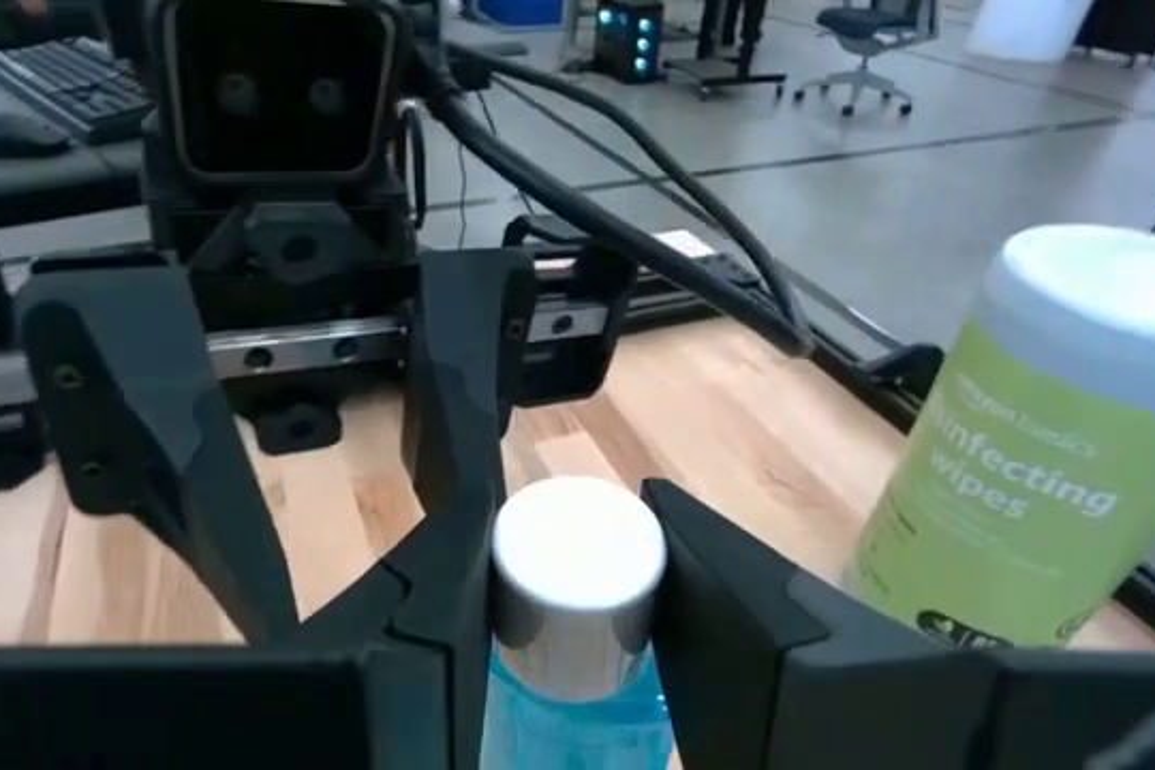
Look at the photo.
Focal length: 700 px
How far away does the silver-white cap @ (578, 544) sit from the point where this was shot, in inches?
3.4in.
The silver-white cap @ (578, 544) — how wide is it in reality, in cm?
1.9cm.
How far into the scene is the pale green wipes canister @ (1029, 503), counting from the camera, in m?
0.292m.
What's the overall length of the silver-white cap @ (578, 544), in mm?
30mm.
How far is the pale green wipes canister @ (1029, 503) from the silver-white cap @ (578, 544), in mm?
300mm.
